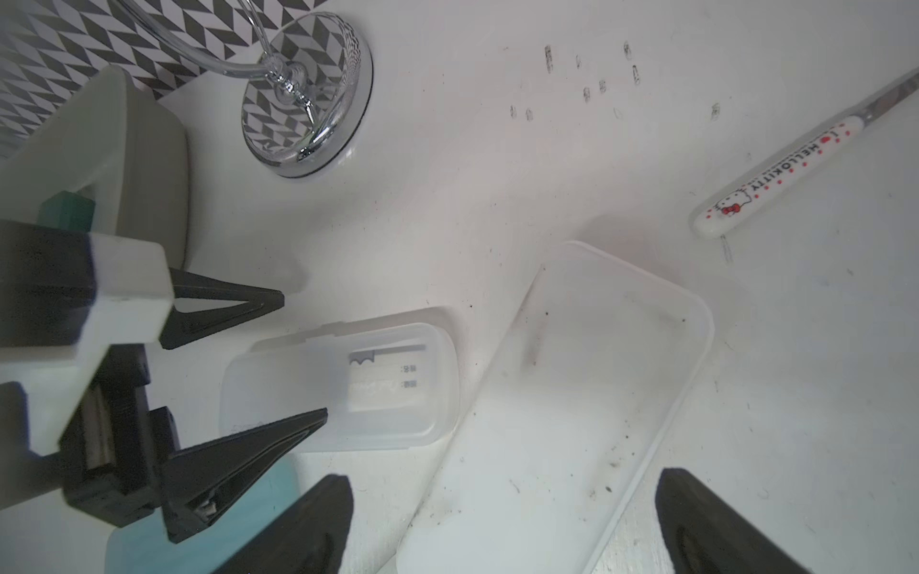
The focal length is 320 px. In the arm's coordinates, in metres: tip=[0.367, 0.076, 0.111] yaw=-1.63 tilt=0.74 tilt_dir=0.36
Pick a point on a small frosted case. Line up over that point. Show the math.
Small frosted case: at (381, 377)
Going straight down, the gripper lands at: (535, 431)
Offset right in the picture ≈ -0.118 m
Offset up in the picture ≈ 0.022 m
Picture right, in the arm's axes = (cos(yaw), sin(yaw)) = (cos(-1.63), sin(-1.63)) = (-0.059, -0.998)
Picture up, in the arm's axes = (-sin(yaw), cos(yaw)) = (0.998, -0.059)
Move = offset right × picture right + offset up × picture up = -0.118 × (-0.059, -0.998) + 0.022 × (0.998, -0.059) = (0.029, 0.116) m
Goal = tip + move = (0.367, 0.076) + (0.029, 0.116) = (0.396, 0.192) m
Distance to move = √(0.029² + 0.116²) = 0.120 m
Already lined up (within 0.02 m)? 0.120 ≥ 0.02, so no
